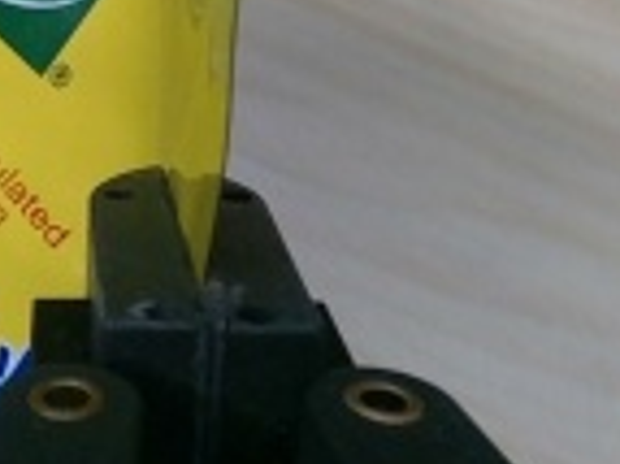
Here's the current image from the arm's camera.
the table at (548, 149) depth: 25.6 centimeters
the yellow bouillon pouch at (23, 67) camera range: 10.7 centimeters
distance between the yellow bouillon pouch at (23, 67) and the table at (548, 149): 17.4 centimeters
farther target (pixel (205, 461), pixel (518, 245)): pixel (518, 245)
